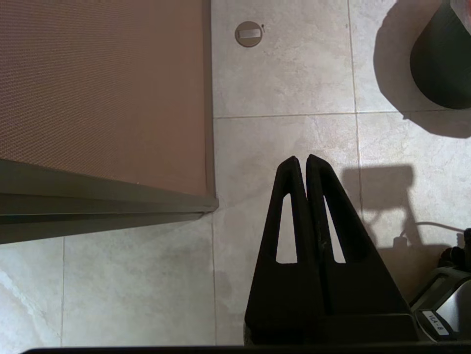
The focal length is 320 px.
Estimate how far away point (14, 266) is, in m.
0.671
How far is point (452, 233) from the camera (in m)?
0.658
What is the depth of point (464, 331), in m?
0.394
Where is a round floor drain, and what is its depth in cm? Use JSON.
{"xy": [248, 32], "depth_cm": 70.2}
